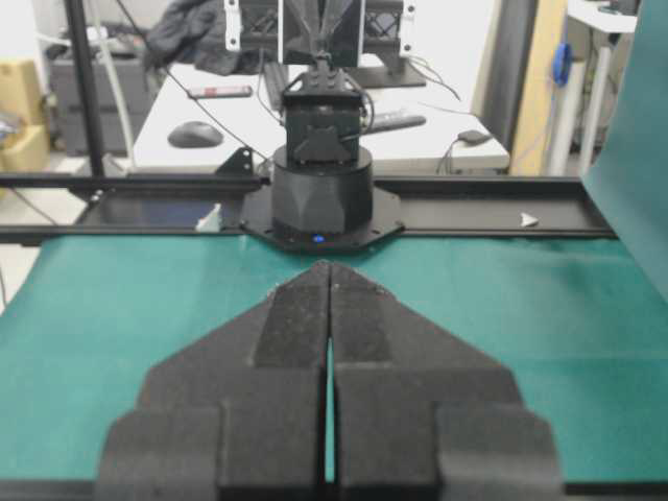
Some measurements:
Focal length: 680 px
Operator: Is point <427, 382> at less than 50mm from the camera?
Robot: no
Operator: which of point <140, 209> and point <115, 403> does the camera see from farther away
Robot: That's point <140, 209>.
Operator: How far off is point <235, 221> from point <427, 382>?
Robot: I'd say 755mm.
Operator: Please report the distance between the lens and point <61, 259>.
Robot: 742mm, roughly.
Operator: Is distance camera to point <235, 221> smaller than 600mm?
Robot: no
Operator: Say whether point <183, 220> is located less than 700mm from the camera that shot this.
Robot: no
